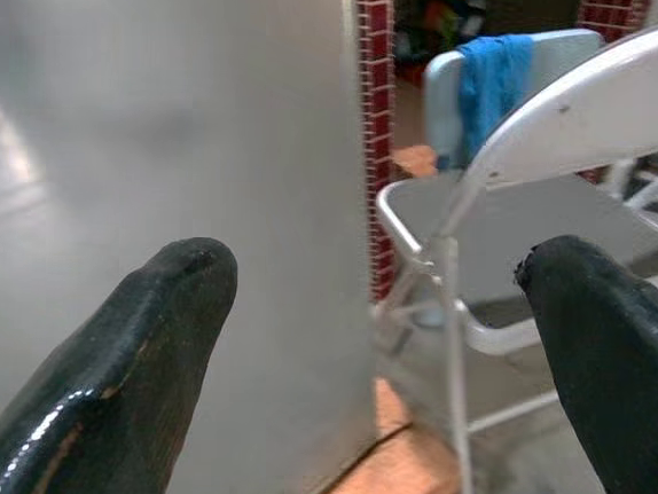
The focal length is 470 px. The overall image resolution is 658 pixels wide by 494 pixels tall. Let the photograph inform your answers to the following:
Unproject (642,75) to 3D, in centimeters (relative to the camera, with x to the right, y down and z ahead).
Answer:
(25.4, -13.9, 36.0)

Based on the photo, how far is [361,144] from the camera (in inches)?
15.20

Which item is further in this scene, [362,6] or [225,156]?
[362,6]

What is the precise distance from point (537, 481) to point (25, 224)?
0.875m

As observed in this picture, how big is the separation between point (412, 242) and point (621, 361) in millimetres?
636

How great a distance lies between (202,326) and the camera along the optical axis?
0.086m

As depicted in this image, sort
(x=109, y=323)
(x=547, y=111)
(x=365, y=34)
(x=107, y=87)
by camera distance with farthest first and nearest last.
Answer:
(x=365, y=34) > (x=547, y=111) > (x=107, y=87) > (x=109, y=323)

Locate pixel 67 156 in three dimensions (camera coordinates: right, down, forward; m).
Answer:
(-0.138, -0.048, 0.243)

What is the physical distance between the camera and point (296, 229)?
1.226ft

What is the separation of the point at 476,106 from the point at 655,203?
333 millimetres

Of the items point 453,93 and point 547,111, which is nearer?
point 547,111

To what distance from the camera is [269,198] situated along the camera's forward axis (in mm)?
344

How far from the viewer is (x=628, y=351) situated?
0.221ft

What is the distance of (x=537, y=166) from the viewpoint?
44.0cm

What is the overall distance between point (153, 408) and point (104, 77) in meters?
0.223

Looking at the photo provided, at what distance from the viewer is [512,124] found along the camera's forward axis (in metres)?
0.390

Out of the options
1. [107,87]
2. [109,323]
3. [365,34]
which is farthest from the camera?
[365,34]

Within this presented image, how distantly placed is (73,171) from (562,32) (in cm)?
85.9

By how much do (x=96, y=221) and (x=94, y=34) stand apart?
10.1 centimetres

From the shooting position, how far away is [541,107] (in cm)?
37.3

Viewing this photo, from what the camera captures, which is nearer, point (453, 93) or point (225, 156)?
point (225, 156)

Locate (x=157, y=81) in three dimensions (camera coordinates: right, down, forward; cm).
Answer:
(-9.6, -9.2, 25.5)

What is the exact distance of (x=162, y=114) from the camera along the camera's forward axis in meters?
0.265
